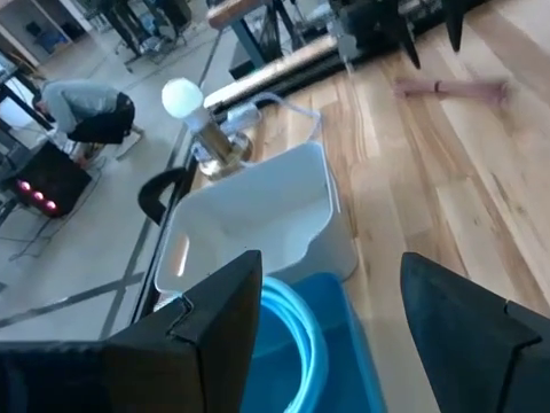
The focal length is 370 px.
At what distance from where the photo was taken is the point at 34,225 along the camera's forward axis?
3.45m

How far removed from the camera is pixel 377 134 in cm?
48.4

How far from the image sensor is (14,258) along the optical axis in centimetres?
325.1

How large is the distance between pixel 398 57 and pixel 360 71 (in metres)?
0.06

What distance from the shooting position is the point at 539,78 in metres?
0.40

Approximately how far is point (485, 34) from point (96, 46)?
6.08 meters

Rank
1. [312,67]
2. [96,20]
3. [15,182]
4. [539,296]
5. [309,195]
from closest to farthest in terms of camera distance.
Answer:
[539,296] → [309,195] → [312,67] → [15,182] → [96,20]

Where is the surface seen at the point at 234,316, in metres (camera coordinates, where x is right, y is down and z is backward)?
(-0.008, 0.022, -0.074)

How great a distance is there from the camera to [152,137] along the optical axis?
359.7cm

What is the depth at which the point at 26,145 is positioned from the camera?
3538mm

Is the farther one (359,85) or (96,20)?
(96,20)

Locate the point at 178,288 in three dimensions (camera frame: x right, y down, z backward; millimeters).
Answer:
(-97, 83, -382)

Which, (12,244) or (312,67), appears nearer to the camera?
(312,67)

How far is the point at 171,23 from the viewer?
17.418 feet

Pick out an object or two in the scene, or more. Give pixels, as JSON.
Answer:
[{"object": "coiled white cable", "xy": [290, 333]}]

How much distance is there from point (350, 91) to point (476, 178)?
0.29m

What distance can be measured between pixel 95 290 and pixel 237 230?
7.142ft

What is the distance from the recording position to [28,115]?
384.2 centimetres
